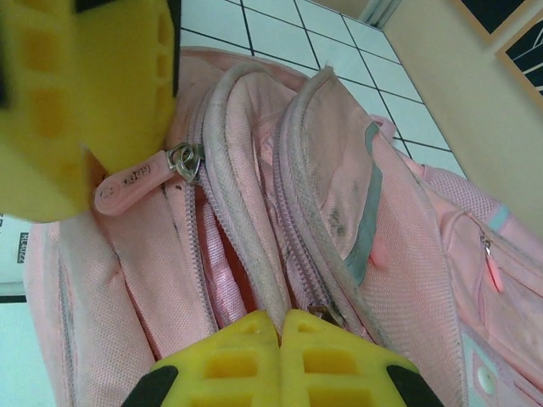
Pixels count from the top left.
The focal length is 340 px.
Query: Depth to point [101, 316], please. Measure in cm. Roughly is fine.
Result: I'd estimate 11 centimetres.
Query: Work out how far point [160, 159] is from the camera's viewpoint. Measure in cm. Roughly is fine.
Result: 11 centimetres or so.
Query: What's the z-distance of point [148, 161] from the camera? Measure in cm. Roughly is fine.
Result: The depth is 11 centimetres.
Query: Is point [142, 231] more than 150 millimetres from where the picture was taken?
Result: no
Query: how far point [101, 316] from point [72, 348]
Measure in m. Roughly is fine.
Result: Estimated: 0.02 metres.
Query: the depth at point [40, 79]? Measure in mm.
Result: Depth: 65 millimetres.
